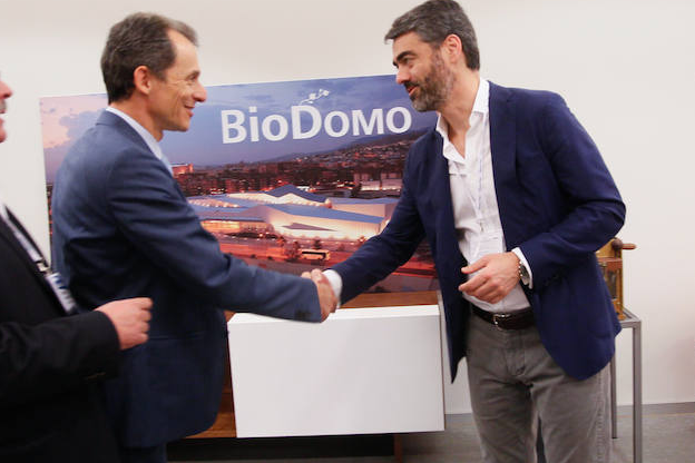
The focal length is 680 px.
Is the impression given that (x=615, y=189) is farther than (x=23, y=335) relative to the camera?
Yes

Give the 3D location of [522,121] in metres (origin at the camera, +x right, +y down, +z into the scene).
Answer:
(0.51, -0.32, 1.98)

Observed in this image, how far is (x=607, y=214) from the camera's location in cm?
192

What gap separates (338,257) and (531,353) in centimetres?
206

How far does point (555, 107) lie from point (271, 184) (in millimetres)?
2209

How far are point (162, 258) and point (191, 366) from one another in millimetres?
297

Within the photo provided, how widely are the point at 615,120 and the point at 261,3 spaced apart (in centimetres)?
210

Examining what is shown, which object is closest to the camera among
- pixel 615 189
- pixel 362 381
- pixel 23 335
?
pixel 23 335

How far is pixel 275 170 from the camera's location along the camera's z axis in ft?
12.8

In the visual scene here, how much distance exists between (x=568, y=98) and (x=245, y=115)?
1.82 meters

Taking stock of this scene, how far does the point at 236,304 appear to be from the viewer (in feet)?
5.88

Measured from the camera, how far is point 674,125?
3819mm

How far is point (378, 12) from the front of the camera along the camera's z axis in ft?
12.5

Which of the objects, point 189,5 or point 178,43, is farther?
point 189,5

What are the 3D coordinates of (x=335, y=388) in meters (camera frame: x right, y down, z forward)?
(-0.06, 0.77, 3.34)

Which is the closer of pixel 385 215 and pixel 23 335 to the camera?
pixel 23 335

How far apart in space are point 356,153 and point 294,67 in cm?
60

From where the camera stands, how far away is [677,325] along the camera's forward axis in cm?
394

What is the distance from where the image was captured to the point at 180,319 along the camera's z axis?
176cm

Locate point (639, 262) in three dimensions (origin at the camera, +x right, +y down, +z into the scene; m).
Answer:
(1.67, 0.17, 3.92)

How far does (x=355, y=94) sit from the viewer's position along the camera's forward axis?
12.6ft

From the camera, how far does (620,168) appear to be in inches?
152

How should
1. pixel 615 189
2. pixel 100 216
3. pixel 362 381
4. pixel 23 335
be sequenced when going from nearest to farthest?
pixel 23 335 → pixel 100 216 → pixel 615 189 → pixel 362 381
